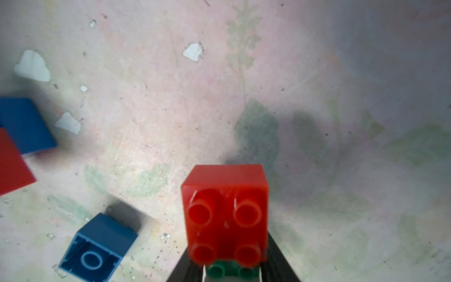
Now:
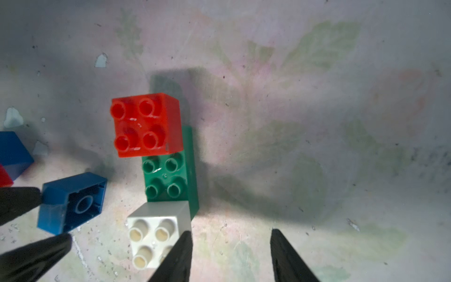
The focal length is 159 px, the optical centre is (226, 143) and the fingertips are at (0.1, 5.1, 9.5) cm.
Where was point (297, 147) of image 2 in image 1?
[358, 220]
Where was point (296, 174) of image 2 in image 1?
[346, 241]
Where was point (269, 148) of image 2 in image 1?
[335, 214]
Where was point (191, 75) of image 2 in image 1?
[294, 118]
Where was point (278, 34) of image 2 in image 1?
[395, 117]
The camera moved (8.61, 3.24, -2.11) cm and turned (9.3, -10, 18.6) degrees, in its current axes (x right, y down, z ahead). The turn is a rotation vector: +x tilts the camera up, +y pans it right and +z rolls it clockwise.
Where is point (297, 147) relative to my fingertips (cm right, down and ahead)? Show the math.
In image 1: (358, 220)
Lens distortion: small
Without the rotation = (358, 220) rotated by (-9.3, 10, -18.6) degrees = (459, 207)
Parallax in x = 459 - 297 = 162 px
Pixels from centre = 459 - 226 = 233 px
Depth = (focal length × move right - pixels from centre × move ahead) / parallax = (159 × 8.61 - 233 × (-2.11)) / 162 = (1368.99 - (-491.63)) / 162 = 1860.62 / 162 = 11.5 cm
Right of the camera = (x - centre x) × depth / focal length = (297 - 226) × 11.5 / 159 = 5.1 cm
Down from the camera = (y - centre y) × depth / focal length = (147 - 143) × 11.5 / 159 = 0.3 cm
Offset = (right, down, depth) - fingertips = (5.1, 0.3, 11.5) - (0.1, 5.1, 9.5) = (5.0, -4.8, 2.0) cm
Would the fingertips close on that exact spot? no
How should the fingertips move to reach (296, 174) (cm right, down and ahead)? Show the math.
In image 1: (346, 241)
Lens distortion: small
Without the rotation = (346, 241) rotated by (-9.3, 10, -18.6) degrees = (457, 240)
Parallax in x = 457 - 296 = 161 px
Pixels from centre = 457 - 226 = 231 px
Depth = (focal length × move right - pixels from centre × move ahead) / parallax = (159 × 8.61 - 231 × (-2.11)) / 161 = (1368.99 - (-487.41)) / 161 = 1856.4 / 161 = 11.5 cm
Right of the camera ≈ 5.1 cm
Down from the camera ≈ 2.1 cm
Offset = (right, down, depth) - fingertips = (5.1, 2.1, 11.5) - (0.1, 5.1, 9.5) = (5.0, -3.0, 2.0) cm
Would the fingertips close on that exact spot? no
